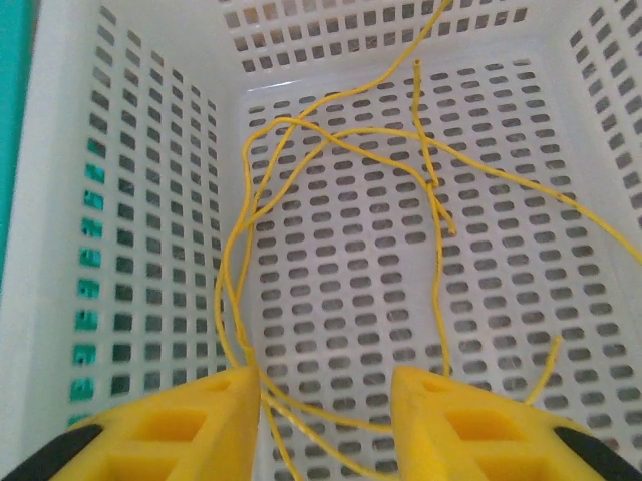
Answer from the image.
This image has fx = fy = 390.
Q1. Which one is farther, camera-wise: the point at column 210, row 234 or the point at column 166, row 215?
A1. the point at column 210, row 234

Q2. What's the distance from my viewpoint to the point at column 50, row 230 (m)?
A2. 0.120 metres

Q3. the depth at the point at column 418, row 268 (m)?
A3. 0.199 metres

